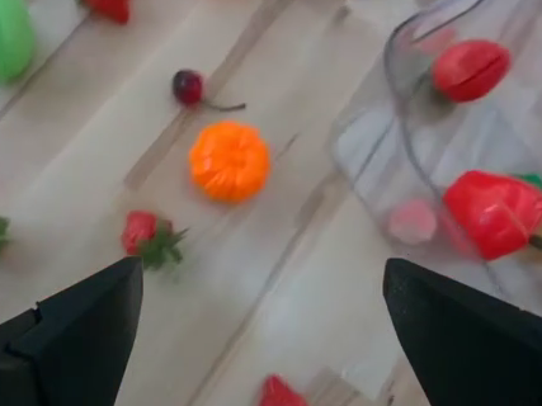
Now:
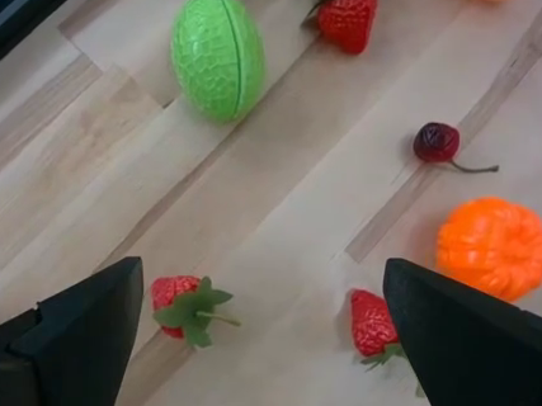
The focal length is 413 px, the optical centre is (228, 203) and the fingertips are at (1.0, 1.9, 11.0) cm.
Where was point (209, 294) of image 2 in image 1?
out of view
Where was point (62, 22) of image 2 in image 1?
out of view
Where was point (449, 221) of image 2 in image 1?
[196, 143]
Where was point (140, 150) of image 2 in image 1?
out of view
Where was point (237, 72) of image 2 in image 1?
out of view
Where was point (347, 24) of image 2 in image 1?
out of view
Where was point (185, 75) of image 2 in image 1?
out of view
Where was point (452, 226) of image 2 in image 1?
[197, 146]
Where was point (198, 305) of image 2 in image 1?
out of view
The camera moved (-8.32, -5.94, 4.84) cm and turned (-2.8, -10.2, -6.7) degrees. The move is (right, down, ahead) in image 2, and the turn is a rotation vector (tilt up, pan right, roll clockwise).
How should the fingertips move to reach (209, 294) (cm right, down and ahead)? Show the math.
Match in image 1: out of view, so can't triangulate
Depth by eye ≈ 20.2 cm
Right of the camera = (x - centre x) × depth / focal length = (209 - 228) × 20.2 / 413 = -0.9 cm
Down from the camera = (y - centre y) × depth / focal length = (294 - 203) × 20.2 / 413 = 4.5 cm
From the fingertips = (right, down, depth) - fingertips = (-0.9, 4.5, 20.2) - (1.0, 1.9, 11.0) = (-1.9, 2.6, 9.2) cm
Would closing now pinch that exact spot? no
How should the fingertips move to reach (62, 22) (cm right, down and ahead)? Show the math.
Match in image 1: out of view, so can't triangulate
Depth by eye ≈ 25.6 cm
Right of the camera ≈ -10.4 cm
Down from the camera ≈ -11.4 cm
From the fingertips = (right, down, depth) - fingertips = (-10.4, -11.4, 25.6) - (1.0, 1.9, 11.0) = (-11.4, -13.3, 14.6) cm
Would closing now pinch that exact spot? no
